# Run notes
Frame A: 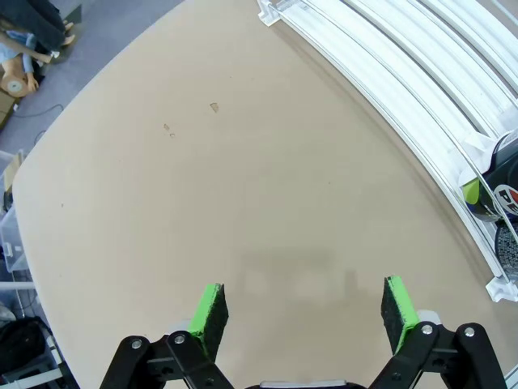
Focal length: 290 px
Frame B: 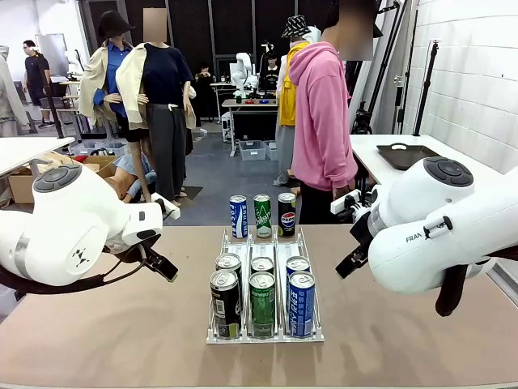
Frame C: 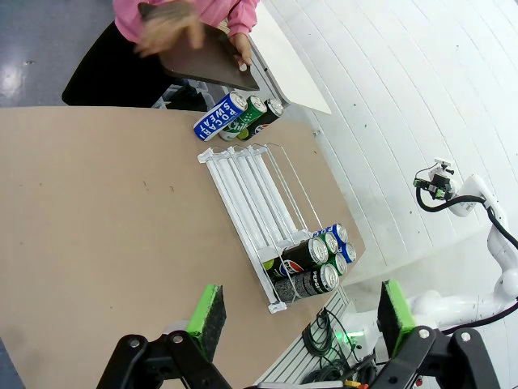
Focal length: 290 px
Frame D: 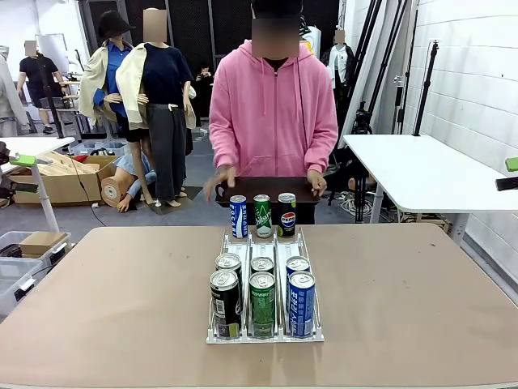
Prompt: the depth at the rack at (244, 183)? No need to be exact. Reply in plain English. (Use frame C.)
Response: Depth: 70 centimetres.

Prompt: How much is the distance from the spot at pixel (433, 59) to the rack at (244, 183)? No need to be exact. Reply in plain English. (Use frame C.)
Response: Around 174 centimetres.

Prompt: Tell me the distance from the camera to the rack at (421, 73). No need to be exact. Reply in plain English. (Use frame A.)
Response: It's roughly 23 centimetres from the lens.

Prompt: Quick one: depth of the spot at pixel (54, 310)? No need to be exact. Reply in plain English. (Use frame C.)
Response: Roughly 30 centimetres from the viewpoint.

